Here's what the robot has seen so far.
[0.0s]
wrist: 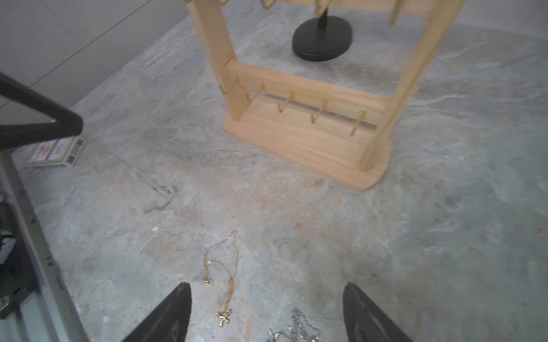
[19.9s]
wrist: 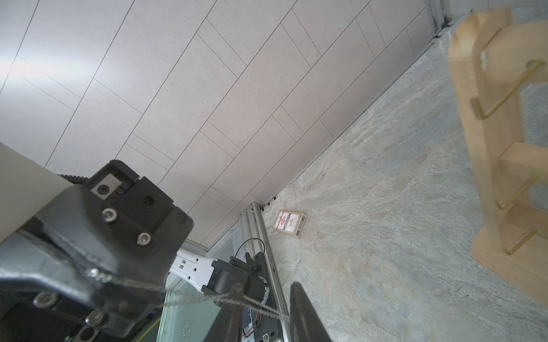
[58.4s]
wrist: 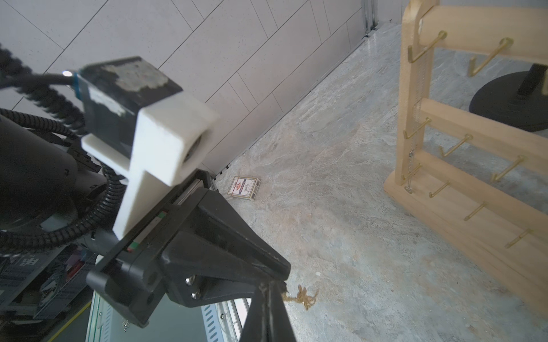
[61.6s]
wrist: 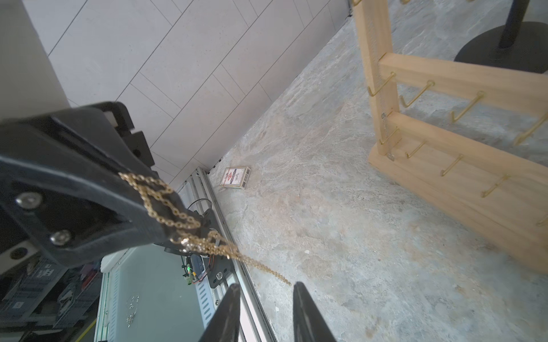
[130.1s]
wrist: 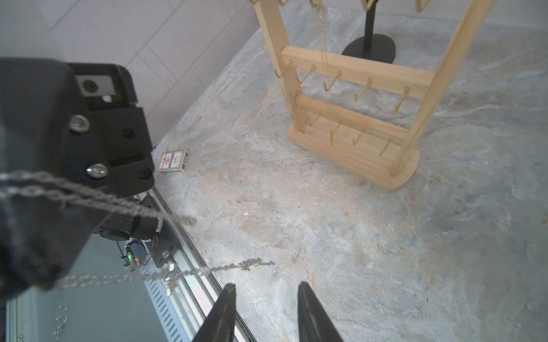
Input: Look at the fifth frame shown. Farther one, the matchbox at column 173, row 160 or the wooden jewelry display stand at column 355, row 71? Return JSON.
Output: {"answer": "matchbox"}
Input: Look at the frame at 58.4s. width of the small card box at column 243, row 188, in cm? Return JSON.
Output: {"answer_cm": 6.1}
